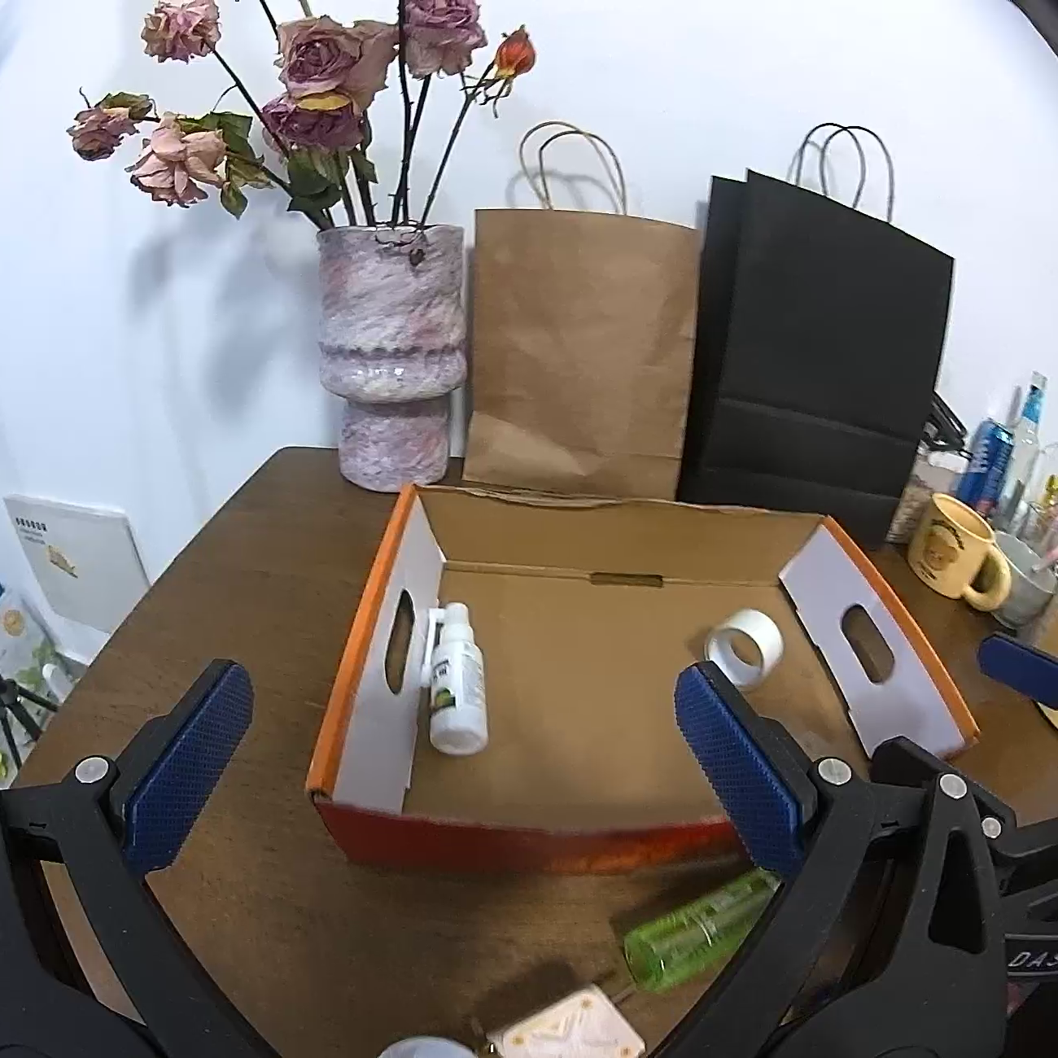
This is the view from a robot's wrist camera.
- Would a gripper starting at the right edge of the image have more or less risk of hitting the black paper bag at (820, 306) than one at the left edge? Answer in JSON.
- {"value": "more"}
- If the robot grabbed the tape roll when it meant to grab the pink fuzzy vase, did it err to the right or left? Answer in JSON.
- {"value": "right"}
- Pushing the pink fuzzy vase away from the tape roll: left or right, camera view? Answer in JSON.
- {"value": "left"}
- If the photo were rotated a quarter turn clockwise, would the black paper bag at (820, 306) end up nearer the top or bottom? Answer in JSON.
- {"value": "bottom"}
